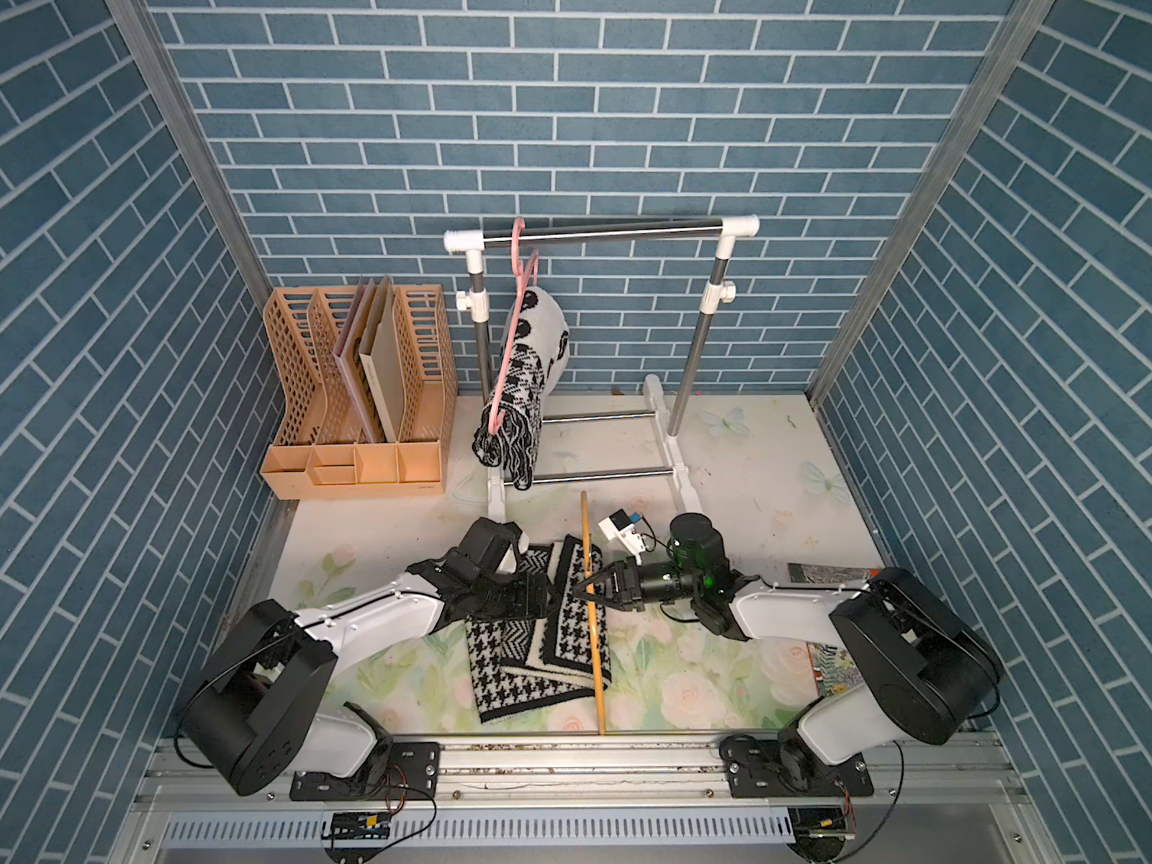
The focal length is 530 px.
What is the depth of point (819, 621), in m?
0.536
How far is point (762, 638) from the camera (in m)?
0.649
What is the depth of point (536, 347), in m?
0.860
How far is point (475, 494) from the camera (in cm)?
106.4
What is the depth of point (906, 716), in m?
0.462
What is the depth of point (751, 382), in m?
1.261
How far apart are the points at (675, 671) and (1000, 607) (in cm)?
48.1
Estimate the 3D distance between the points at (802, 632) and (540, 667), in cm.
38.8
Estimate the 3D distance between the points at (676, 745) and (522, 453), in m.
0.496
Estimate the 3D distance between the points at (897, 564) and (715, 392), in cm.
51.2
